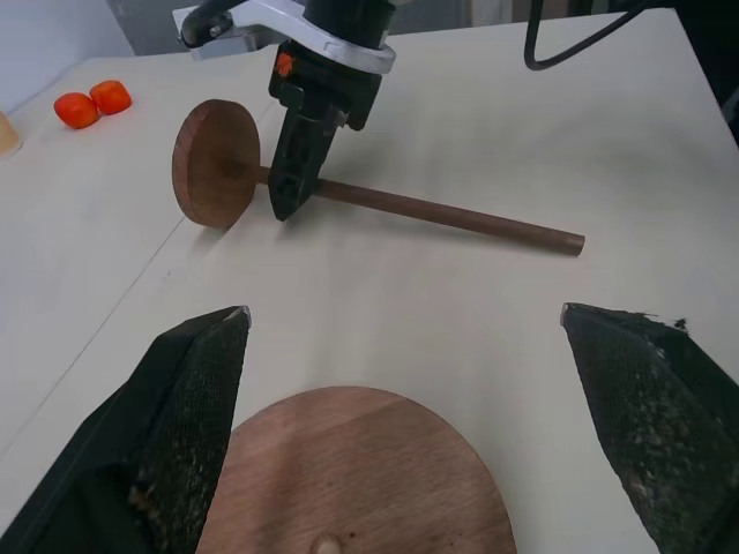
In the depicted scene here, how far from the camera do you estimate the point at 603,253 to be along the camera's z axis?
0.26 meters

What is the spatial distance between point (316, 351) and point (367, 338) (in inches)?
1.11

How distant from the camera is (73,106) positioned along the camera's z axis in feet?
1.66

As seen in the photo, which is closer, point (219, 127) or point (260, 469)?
point (260, 469)

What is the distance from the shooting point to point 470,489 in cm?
17.6

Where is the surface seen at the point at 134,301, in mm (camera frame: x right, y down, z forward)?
(-158, 15, 303)

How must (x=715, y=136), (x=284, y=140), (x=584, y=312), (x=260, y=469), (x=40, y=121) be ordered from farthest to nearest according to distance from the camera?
(x=40, y=121)
(x=715, y=136)
(x=284, y=140)
(x=260, y=469)
(x=584, y=312)

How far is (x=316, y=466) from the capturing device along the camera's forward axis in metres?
0.19

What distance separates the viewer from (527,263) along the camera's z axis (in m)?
0.26

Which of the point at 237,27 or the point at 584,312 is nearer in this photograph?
the point at 584,312

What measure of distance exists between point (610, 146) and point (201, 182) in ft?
0.94

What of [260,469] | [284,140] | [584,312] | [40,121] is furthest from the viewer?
[40,121]

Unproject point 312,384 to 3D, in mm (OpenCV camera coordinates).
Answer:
(-29, 54, 232)

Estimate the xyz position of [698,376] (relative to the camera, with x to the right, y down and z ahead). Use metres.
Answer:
(0.048, 0.014, 0.065)

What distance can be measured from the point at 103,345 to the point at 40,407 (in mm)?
46

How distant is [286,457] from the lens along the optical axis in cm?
20.0

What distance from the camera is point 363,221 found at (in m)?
0.31

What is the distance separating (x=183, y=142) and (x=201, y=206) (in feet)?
0.14

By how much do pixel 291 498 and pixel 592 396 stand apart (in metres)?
0.14

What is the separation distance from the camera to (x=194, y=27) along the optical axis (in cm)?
21.8

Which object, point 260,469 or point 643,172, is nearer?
point 260,469

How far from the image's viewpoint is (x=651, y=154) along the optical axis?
0.31 meters

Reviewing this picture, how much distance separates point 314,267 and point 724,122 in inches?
12.04
